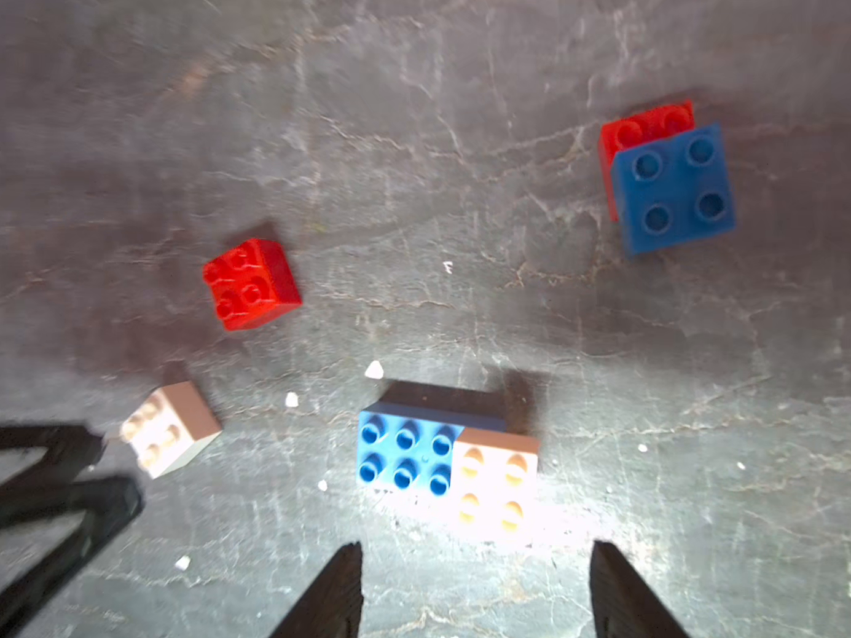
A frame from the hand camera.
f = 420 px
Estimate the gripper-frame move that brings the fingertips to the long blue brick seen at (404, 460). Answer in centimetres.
Left 3.0 cm; down 3.8 cm; forward 7.6 cm
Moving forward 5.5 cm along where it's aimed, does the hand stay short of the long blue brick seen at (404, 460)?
Yes
